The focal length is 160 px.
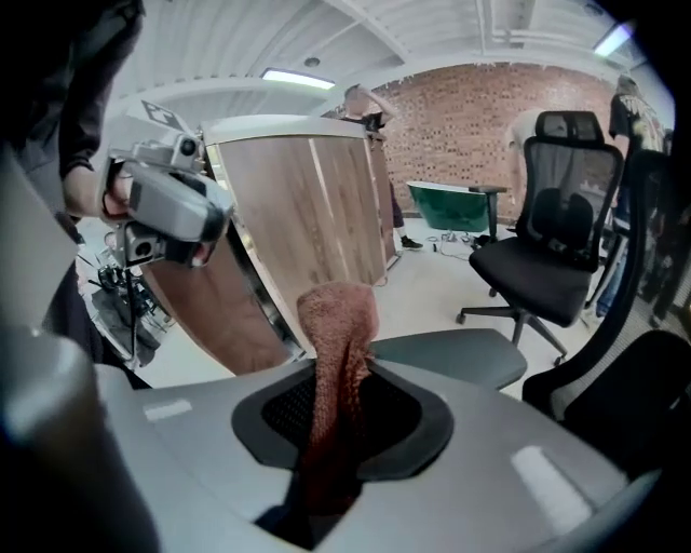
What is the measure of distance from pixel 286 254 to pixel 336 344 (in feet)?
1.688

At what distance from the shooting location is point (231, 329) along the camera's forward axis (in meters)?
0.476

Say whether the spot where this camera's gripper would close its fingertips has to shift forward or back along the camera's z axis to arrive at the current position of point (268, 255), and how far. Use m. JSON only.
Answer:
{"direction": "forward", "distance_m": 0.389}

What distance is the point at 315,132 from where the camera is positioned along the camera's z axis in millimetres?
486

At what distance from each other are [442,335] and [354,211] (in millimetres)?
711

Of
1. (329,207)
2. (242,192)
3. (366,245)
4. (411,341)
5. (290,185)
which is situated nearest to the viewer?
(411,341)

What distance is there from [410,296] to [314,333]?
1.132m

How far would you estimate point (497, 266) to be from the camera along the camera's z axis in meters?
0.515

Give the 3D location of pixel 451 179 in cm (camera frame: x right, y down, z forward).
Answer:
(162.9, -154.5, 205.8)

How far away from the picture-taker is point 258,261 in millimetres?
475

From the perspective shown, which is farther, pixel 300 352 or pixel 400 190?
pixel 400 190

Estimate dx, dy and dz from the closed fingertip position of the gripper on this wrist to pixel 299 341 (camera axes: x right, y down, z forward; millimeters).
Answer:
(-202, 224, 561)

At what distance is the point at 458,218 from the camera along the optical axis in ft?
6.238

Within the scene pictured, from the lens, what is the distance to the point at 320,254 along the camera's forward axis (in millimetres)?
656

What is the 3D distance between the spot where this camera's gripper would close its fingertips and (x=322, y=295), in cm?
4.3

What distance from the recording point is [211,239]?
0.262 feet

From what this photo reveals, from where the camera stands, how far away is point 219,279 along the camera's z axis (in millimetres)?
424

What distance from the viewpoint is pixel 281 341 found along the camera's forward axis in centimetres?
63.8

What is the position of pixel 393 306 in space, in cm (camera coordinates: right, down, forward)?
(31.4, 19.0, 108.2)

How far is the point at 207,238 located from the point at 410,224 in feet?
9.347

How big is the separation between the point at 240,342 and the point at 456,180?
3117 mm

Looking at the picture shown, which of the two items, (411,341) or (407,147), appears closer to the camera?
(411,341)

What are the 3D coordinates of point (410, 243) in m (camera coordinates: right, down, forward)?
(0.719, -0.398, 1.759)

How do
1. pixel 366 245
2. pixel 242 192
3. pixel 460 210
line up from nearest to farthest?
pixel 242 192, pixel 366 245, pixel 460 210

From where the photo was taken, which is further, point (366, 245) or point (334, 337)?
point (366, 245)

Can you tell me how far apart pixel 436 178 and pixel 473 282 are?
2.036 metres

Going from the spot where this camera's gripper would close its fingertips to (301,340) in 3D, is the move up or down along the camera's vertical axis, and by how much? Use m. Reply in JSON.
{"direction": "down", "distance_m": 0.220}
